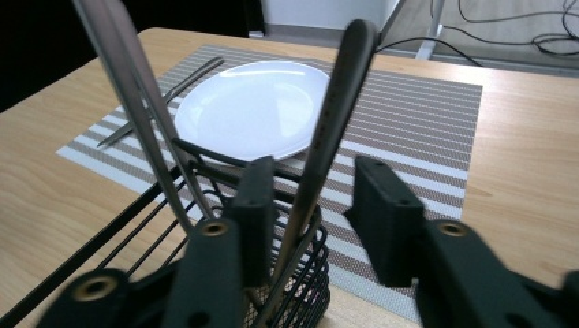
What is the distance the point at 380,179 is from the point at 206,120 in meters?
0.32

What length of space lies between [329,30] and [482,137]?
1699mm

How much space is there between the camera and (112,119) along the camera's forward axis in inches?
15.97

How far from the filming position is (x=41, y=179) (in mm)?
338

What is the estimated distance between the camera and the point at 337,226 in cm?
25.4

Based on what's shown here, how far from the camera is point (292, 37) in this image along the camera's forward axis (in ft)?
6.39

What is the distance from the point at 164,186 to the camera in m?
0.14

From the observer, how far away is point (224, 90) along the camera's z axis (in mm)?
410

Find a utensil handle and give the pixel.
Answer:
(335, 116)

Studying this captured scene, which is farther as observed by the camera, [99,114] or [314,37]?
[314,37]

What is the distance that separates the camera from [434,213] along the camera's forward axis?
0.820 feet

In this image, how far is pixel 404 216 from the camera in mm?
73

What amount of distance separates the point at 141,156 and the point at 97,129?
0.344 feet

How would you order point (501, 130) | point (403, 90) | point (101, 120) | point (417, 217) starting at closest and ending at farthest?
point (417, 217) → point (501, 130) → point (403, 90) → point (101, 120)

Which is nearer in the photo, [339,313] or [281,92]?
[339,313]

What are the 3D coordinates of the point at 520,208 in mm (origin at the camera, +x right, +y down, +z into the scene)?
(194, 36, 245)

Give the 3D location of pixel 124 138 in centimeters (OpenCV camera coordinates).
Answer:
(-20.6, -3.3, 37.3)

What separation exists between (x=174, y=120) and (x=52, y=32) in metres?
0.89
